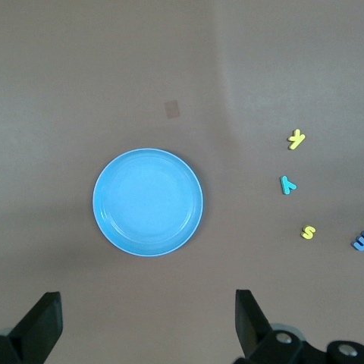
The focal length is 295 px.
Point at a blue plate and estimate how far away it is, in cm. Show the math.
Position in the image: (148, 202)
Endpoints: (123, 153), (172, 251)
Apparent size = √((172 − 123)² + (251 − 153)²) = 110 px
True size ≈ 20.0 cm
Depth = focal length × true size / apparent size = 295 × 20.0 / 110 = 53.6 cm
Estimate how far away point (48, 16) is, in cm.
51.3
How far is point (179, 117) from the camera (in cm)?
53.5
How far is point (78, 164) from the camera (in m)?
0.544
